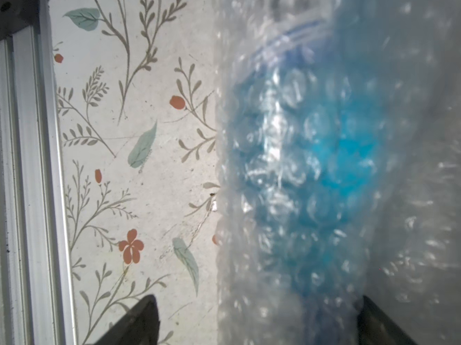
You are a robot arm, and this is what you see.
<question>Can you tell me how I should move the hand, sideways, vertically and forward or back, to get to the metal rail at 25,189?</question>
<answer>171 millimeters to the left, 4 millimeters up and 84 millimeters forward from the fingertips.</answer>
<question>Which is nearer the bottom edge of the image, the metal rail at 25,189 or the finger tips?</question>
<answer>The finger tips are closer to the bottom edge than the metal rail at 25,189.</answer>
